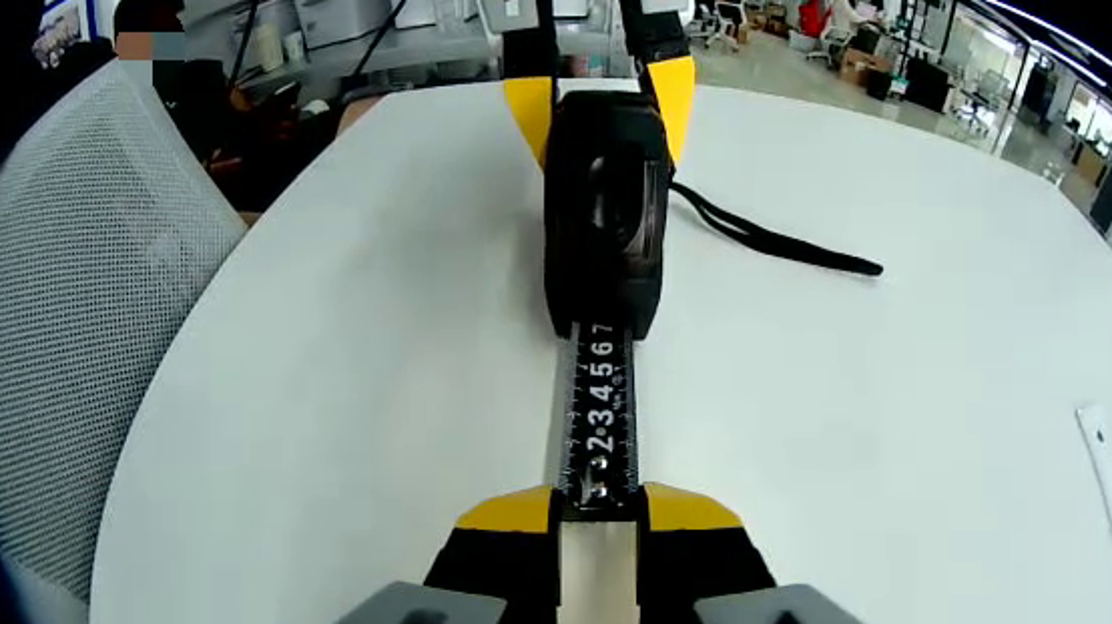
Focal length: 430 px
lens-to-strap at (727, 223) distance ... 240 mm
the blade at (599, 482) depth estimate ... 115 mm
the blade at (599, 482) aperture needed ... 22 mm
